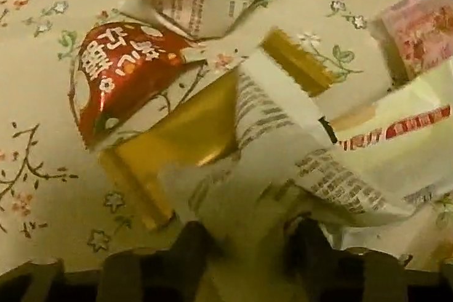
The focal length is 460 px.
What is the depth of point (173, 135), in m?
0.19
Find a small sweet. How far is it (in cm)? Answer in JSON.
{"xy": [125, 61], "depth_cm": 18.6}
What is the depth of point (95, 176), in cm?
18.8
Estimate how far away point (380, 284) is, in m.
0.09
